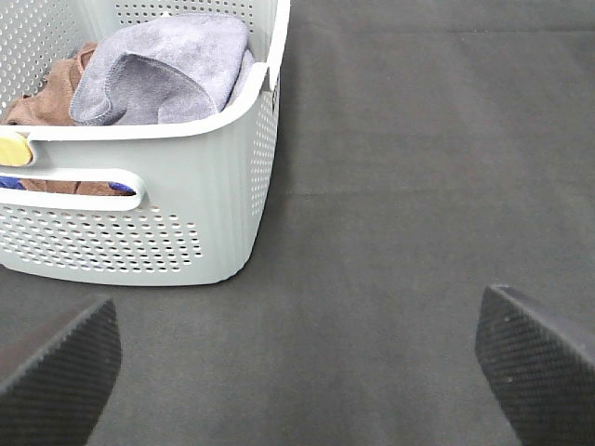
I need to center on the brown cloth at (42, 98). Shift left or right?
left
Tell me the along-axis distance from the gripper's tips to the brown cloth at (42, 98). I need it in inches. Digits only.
14.3
